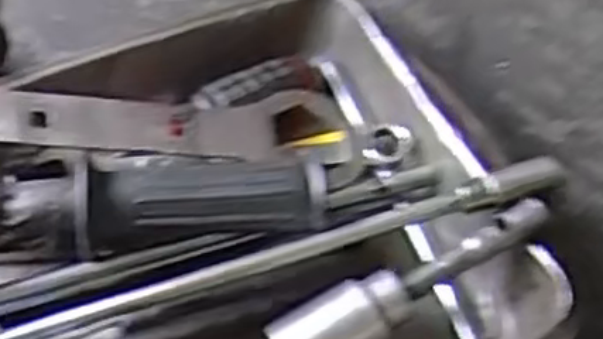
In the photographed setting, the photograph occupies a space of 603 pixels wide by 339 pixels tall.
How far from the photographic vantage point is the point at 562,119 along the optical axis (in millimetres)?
589

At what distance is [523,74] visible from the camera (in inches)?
23.92

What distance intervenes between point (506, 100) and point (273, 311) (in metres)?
0.208

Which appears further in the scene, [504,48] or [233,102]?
[504,48]

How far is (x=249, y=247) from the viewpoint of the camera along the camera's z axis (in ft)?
1.543

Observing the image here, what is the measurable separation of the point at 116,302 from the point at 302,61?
0.623 ft

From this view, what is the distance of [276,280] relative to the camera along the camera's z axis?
48.2 centimetres

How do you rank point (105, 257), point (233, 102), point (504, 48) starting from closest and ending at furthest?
point (105, 257)
point (233, 102)
point (504, 48)

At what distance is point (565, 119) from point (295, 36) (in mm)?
167

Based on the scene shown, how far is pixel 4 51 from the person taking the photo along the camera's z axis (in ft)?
1.834

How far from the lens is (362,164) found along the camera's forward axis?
0.533 meters

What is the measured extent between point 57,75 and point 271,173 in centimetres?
13.4

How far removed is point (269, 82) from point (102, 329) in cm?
16.6

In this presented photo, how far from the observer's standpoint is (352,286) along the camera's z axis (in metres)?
0.466

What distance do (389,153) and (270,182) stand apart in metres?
0.097

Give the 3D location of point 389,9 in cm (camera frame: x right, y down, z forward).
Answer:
(5.4, -10.1, 62.7)

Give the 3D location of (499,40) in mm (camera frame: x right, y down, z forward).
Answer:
(120, -79, 617)

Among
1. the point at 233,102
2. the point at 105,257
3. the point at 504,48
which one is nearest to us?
the point at 105,257

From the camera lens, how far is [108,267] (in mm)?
465

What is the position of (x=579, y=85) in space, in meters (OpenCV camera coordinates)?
(0.166, -0.050, 0.611)

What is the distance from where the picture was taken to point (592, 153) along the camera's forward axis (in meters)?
0.577

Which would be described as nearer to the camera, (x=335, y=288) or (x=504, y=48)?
(x=335, y=288)
